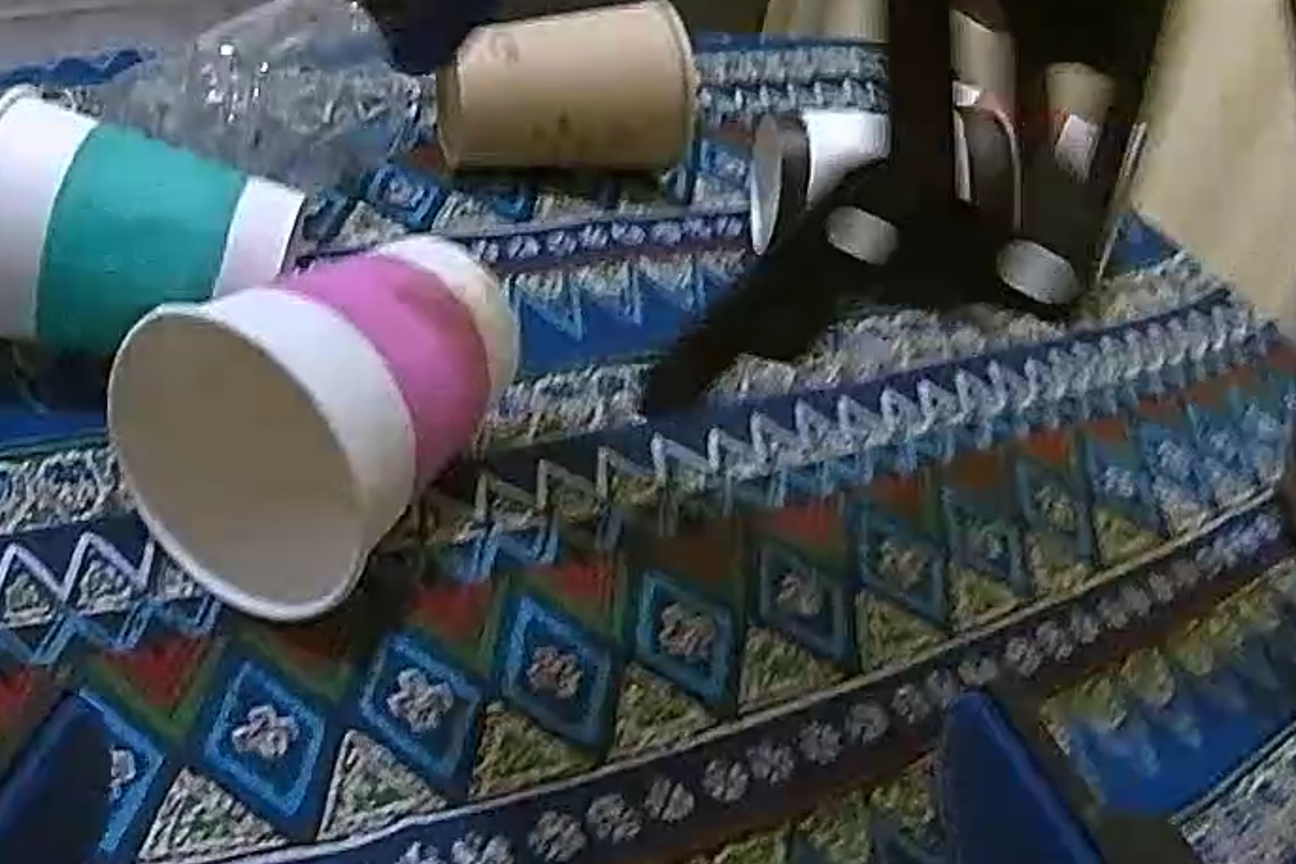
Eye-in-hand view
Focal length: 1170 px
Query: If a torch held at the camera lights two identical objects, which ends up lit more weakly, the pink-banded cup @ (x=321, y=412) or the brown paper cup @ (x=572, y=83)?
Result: the brown paper cup
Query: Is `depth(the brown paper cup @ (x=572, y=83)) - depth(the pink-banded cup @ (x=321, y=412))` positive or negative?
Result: positive
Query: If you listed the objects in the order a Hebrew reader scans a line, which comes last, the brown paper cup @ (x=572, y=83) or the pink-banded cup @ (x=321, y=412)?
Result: the pink-banded cup
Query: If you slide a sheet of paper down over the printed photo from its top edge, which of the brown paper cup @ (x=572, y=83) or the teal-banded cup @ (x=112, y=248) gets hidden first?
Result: the brown paper cup
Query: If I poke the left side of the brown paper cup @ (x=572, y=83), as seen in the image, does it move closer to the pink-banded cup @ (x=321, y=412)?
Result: no
